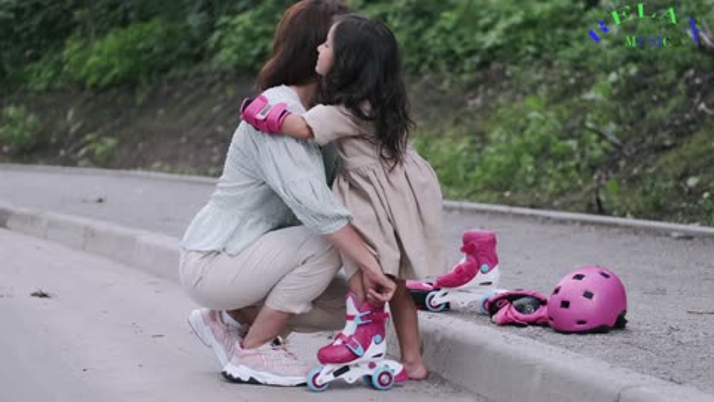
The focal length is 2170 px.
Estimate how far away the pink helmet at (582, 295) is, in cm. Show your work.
Opposite edges: (547, 301), (627, 301)
Physical size: about 32.8 cm
Apparent size = 627 - 547 = 80 px
Distance from the camera = focal length * physical size / apparent size = 2170 * 32.8 / 80 = 889.7 cm
